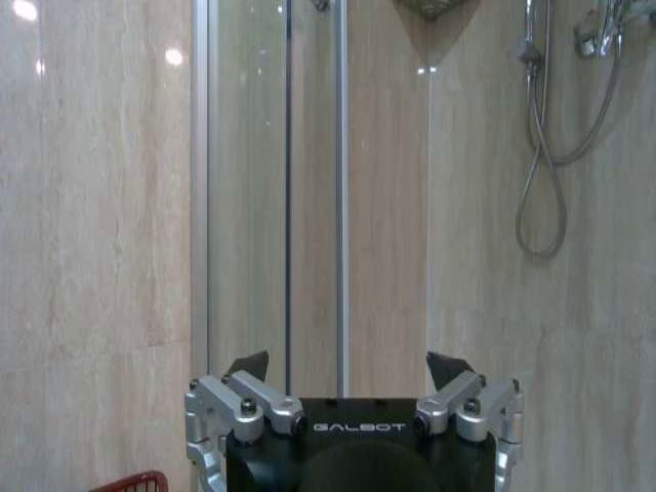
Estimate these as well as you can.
Is the spot at pixel (76, 344) less than 40 centimetres out from the lens? Write 1 for yes and 0 for no. Answer: 0
does the camera sit more than 100 centimetres from the spot at pixel (131, 22)
Write 1 for yes and 0 for no. Answer: 0
The spot at pixel (76, 344) to the spot at pixel (29, 77), how far? Roughly is fine. Spell it out. Answer: Thirty-eight centimetres
Estimate how far from the lens the spot at pixel (521, 255) is. Roughly is fine. Spell it out. Answer: One hundred one centimetres
From where this photo was taken, how far away is the spot at pixel (442, 42)? Roughly is fine. Spell it out. Answer: One hundred twenty-three centimetres
distance camera the spot at pixel (304, 375)
Roughly is fine. Spell it out. Answer: Ninety-six centimetres
What's the depth of the spot at pixel (29, 77) in this frame? Roughly is fine. Spell it out. Answer: Sixty-one centimetres
depth of the spot at pixel (121, 255)
Roughly is fine. Spell it out. Answer: Sixty-nine centimetres
